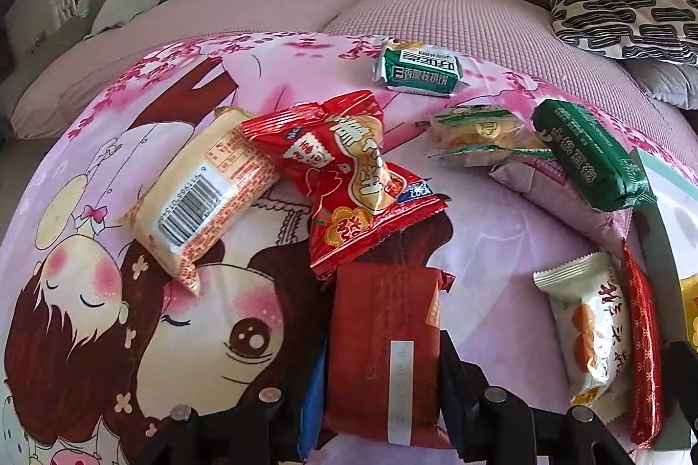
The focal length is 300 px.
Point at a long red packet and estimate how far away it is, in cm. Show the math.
Position in the image: (383, 357)
Edges: (329, 351), (438, 357)
Apparent size = √((438 - 329)² + (357 - 351)²) = 109 px
Real size ≈ 3.9 cm
Depth = focal length × real size / apparent size = 300 × 3.9 / 109 = 10.7 cm
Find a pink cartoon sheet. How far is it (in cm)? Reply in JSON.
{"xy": [146, 350], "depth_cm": 11.3}
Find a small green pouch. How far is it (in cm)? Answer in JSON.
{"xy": [597, 165], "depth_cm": 11.6}
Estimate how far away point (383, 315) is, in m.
0.11
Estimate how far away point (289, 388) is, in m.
0.08
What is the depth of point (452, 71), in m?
0.18
